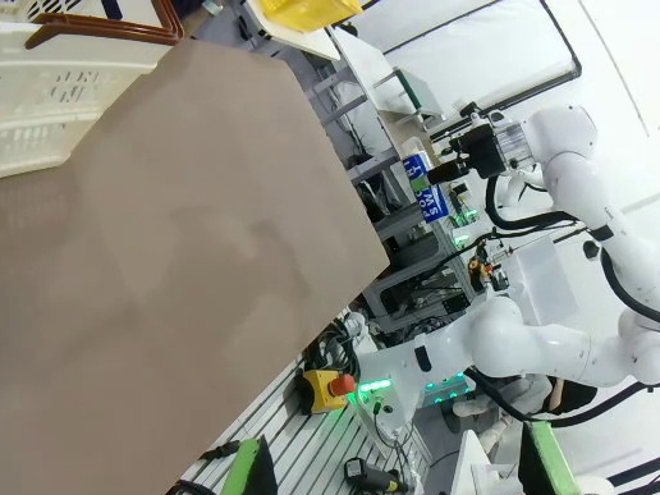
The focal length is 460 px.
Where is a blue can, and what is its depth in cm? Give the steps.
Location: (430, 197)
Edges: (413, 154), (438, 217)
Apparent size = √((438 − 413)² + (217 − 154)²) = 68 px
True size ≈ 12.9 cm
Distance = focal length × true size ÷ apparent size = 460 × 12.9 ÷ 68 = 87.3 cm
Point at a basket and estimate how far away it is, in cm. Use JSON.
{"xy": [41, 70], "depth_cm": 23.8}
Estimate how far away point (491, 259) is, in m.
3.049
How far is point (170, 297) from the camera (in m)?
0.503
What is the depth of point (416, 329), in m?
3.059
